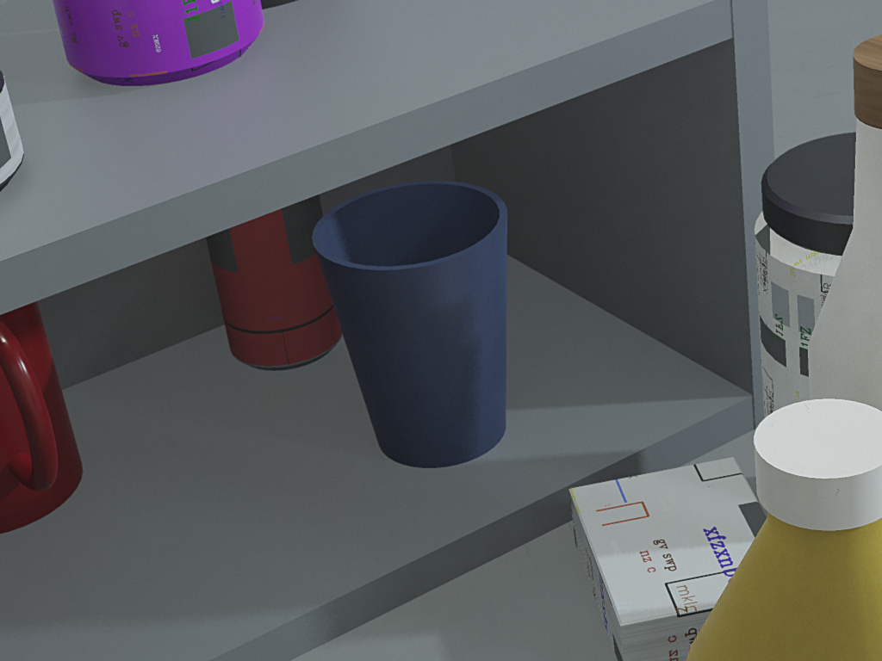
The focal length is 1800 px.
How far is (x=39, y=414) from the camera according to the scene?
0.675 m

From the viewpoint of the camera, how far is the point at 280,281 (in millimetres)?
788

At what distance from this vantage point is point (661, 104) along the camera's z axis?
724 mm

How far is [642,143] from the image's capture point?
74.6cm

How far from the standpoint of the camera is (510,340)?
81.1 centimetres

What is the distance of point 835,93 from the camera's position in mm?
1044

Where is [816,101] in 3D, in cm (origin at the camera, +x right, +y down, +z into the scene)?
(21.7, -13.2, 103.8)

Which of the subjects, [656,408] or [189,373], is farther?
[189,373]

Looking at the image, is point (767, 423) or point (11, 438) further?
point (11, 438)

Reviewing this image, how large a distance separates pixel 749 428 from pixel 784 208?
172mm

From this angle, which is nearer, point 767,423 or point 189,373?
point 767,423

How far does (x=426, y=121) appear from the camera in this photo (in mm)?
608

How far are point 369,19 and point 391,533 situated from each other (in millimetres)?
197

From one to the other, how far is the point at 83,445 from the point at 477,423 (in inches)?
7.07

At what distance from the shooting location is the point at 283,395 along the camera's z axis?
79.5cm

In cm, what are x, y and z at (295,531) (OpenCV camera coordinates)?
(-5.7, 7.8, 70.3)

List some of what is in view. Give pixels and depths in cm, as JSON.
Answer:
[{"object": "box", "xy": [663, 552], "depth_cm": 64.3}]

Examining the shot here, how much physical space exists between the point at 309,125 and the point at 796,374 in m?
0.188
